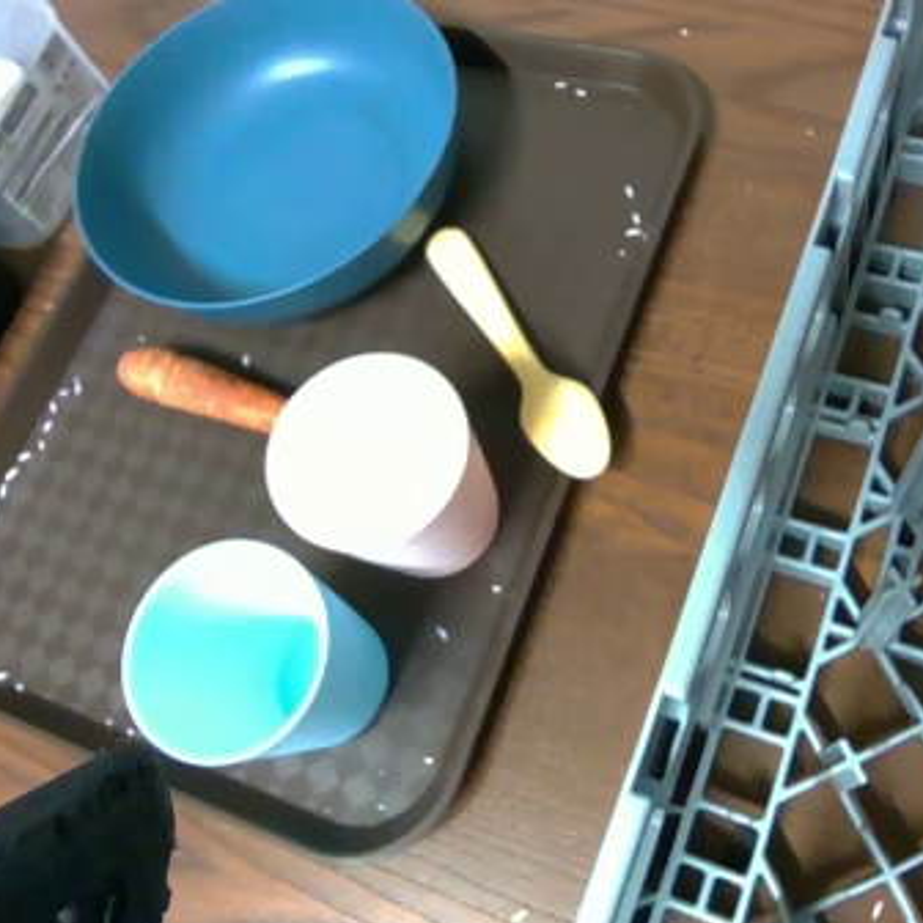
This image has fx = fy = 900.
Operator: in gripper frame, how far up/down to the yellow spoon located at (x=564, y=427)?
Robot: 2.5 inches down.
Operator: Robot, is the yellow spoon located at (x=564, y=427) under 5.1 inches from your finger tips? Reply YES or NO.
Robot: NO.
